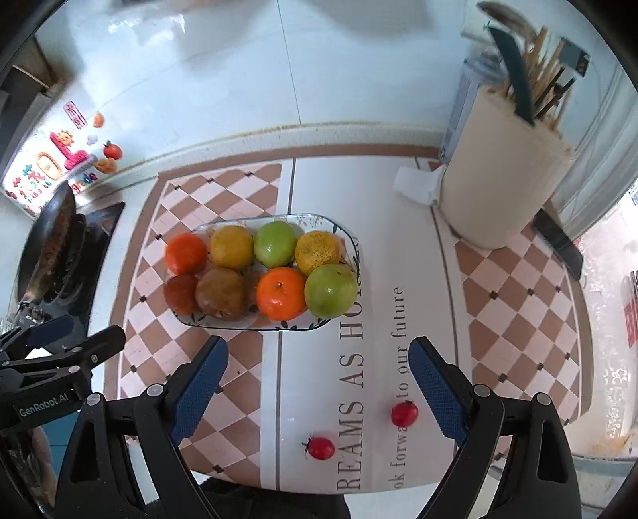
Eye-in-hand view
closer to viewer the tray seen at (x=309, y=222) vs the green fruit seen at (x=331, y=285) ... green fruit
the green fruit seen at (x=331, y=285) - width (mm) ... 54
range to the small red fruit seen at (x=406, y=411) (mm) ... 226
